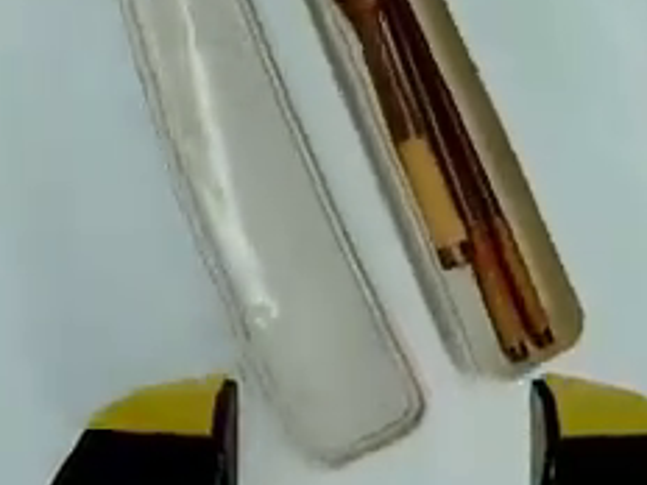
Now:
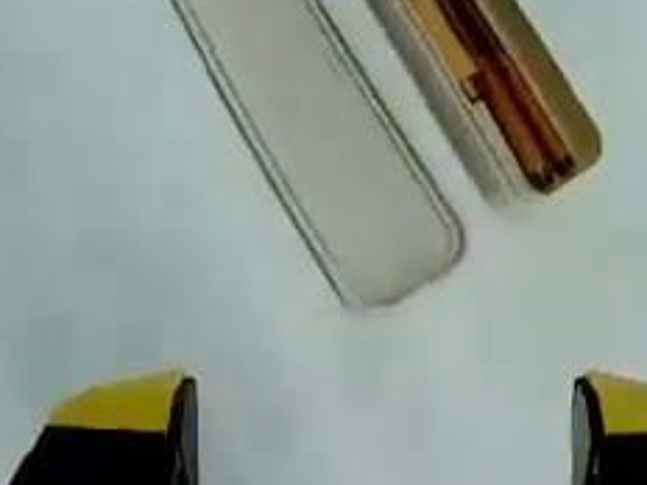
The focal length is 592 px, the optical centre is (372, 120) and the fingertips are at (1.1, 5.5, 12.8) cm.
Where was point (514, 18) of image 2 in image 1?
[514, 179]
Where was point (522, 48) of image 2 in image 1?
[518, 213]
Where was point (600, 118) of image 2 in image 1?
[584, 299]
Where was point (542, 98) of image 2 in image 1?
[531, 267]
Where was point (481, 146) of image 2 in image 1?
[452, 320]
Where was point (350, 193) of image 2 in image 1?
[313, 349]
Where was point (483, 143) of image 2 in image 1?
[454, 318]
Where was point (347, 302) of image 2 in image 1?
[299, 454]
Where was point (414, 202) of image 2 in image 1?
[377, 361]
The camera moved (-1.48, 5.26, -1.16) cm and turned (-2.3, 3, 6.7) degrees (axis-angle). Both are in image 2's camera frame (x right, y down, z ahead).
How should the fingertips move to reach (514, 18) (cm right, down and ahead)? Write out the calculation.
Match in image 1: (514, 179)
Lens distortion: small
With the camera's turn undone = (514, 179) rotated by (2.3, -3, -6.7) degrees = (486, 140)
Shift in y = 140 - 18 = 122 px
Pixels from centre = 140 - 120 = 20 px
Depth = (focal length × move down - pixels from centre × move ahead) / shift = (592 × 5.26 - 20 × (-1.16)) / 122 = (3113.92 - (-23.2)) / 122 = 3137.12 / 122 = 25.7 cm
Right of the camera ≈ 6.4 cm
Down from the camera ≈ -4.6 cm
From the fingertips = (right, down, depth) - fingertips = (6.4, -4.6, 25.7) - (1.1, 5.5, 12.8) = (5.3, -10.1, 12.9) cm
Between the fingers? no
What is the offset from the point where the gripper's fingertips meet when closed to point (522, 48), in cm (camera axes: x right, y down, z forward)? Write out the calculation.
Match in image 1: (518, 213)
Lens distortion: small
With the camera's turn undone = (518, 213) rotated by (2.3, -3, -6.7) degrees = (493, 172)
Shift in y = 172 - 48 = 124 px
Pixels from centre = 172 - 120 = 52 px
Depth = (focal length × move down - pixels from centre × move ahead) / shift = (592 × 5.26 - 52 × (-1.16)) / 124 = (3113.92 - (-60.32)) / 124 = 3174.24 / 124 = 25.6 cm
Right of the camera ≈ 6.7 cm
Down from the camera ≈ -3.2 cm
From the fingertips = (right, down, depth) - fingertips = (6.7, -3.2, 25.6) - (1.1, 5.5, 12.8) = (5.6, -8.7, 12.8) cm
Between the fingers? no
